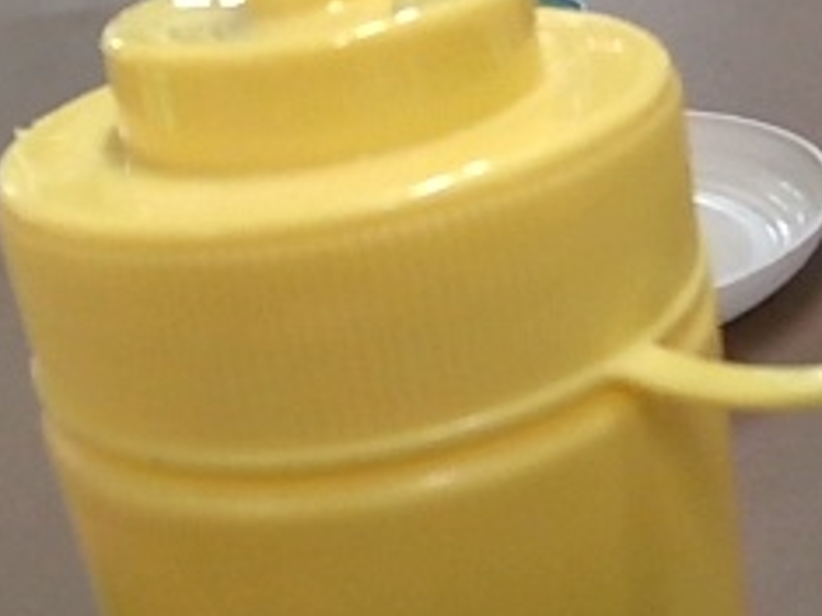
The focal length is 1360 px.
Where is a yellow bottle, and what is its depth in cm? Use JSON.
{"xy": [362, 218], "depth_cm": 9.3}
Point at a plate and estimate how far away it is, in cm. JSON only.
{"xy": [767, 190], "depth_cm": 48.6}
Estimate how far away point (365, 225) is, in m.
0.093
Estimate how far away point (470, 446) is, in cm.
10.0
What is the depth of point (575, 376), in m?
0.101
